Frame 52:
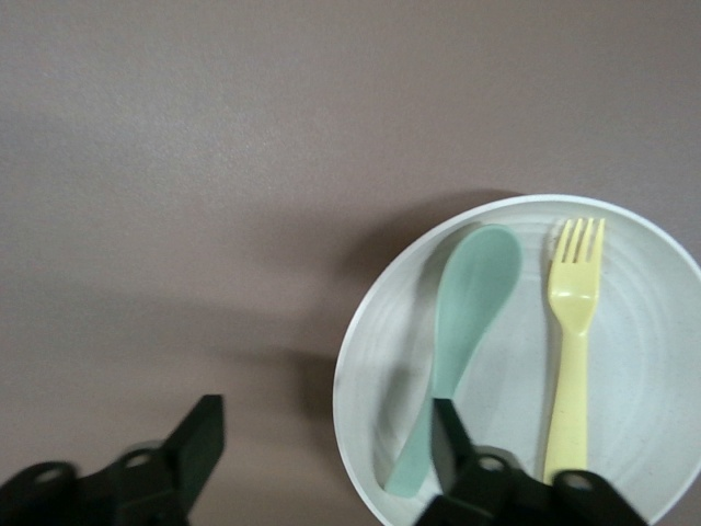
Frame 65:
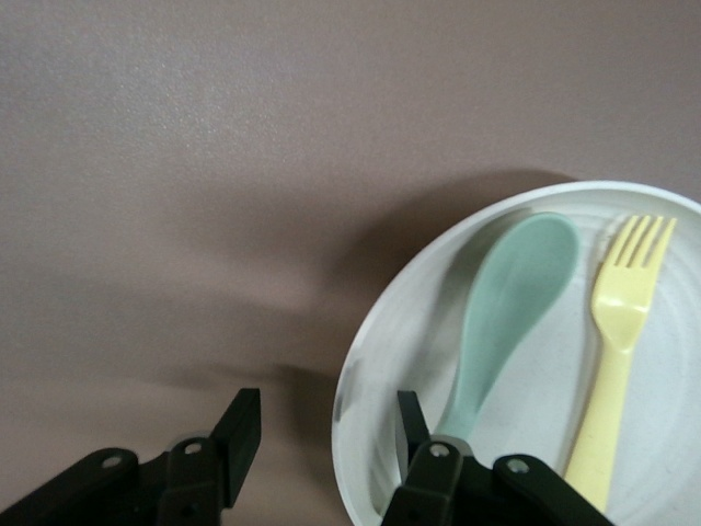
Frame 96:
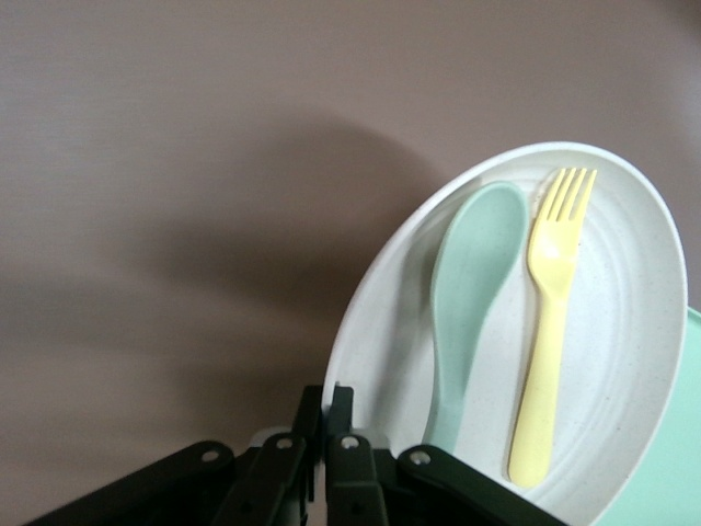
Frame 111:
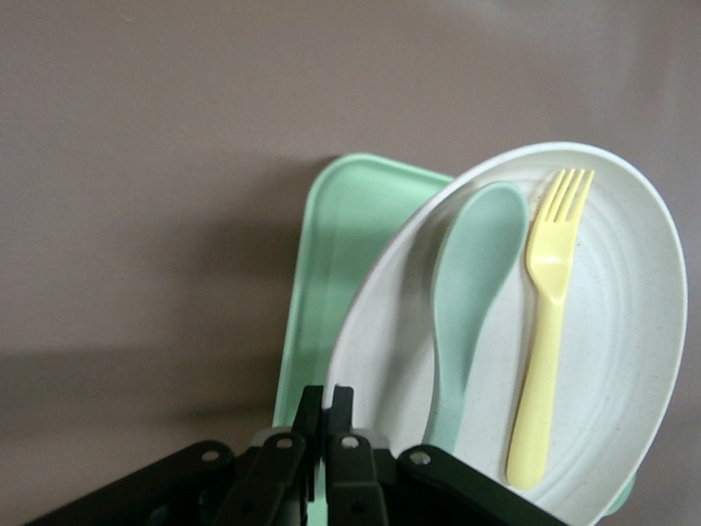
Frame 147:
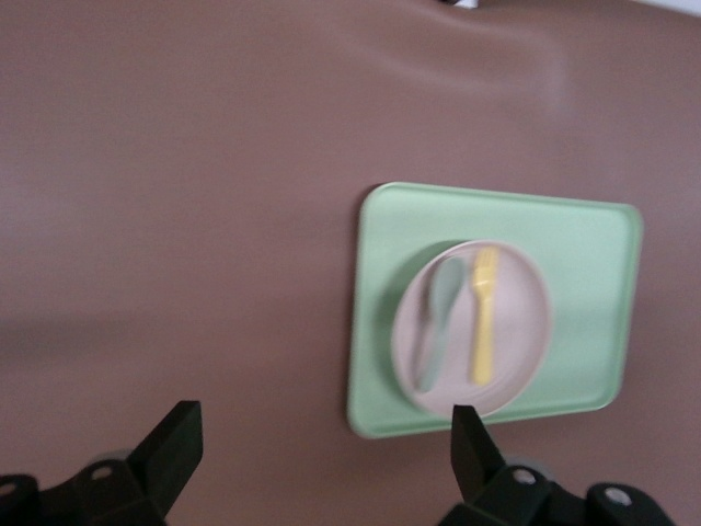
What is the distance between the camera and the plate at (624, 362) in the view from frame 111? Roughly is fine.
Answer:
232 mm
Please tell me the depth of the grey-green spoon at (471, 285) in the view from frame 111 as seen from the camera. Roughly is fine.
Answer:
187 mm
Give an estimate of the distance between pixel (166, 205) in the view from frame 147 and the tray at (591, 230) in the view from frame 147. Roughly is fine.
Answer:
468 mm
